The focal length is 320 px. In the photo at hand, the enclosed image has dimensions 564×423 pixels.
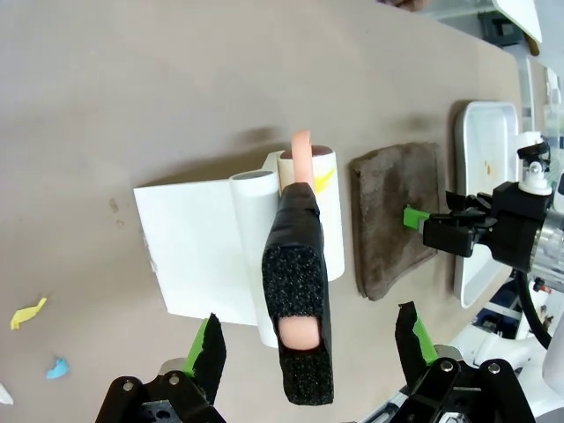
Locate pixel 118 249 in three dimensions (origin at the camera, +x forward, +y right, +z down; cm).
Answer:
(21.3, -12.0, 2.4)

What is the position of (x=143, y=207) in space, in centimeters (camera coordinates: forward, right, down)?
(21.3, -9.9, -0.7)

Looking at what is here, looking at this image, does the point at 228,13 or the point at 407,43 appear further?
the point at 407,43

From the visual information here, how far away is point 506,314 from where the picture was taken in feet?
5.656

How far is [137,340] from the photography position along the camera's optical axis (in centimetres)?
23.1

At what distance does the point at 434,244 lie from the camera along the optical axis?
314 millimetres

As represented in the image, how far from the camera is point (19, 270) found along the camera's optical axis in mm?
172

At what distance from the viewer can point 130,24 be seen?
184mm

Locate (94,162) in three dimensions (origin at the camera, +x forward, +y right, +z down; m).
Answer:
(0.193, -0.130, -0.037)

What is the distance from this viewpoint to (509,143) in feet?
1.845

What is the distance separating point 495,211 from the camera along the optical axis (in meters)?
0.285

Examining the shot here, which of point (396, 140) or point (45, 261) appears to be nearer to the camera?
point (45, 261)

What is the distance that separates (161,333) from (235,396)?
0.116 meters

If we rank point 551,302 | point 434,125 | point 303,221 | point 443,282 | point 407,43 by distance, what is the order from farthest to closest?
point 551,302 → point 443,282 → point 434,125 → point 407,43 → point 303,221

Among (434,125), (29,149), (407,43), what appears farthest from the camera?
(434,125)

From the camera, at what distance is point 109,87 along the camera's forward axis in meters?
0.188

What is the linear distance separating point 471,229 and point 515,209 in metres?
0.053

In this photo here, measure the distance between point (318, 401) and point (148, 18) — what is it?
0.867 ft

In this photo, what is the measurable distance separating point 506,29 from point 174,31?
3.629 metres

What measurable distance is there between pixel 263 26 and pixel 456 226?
267mm

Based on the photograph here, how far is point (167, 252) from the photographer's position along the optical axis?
21.8 centimetres

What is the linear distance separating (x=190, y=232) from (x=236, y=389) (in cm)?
19.2

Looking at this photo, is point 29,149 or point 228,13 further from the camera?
point 228,13
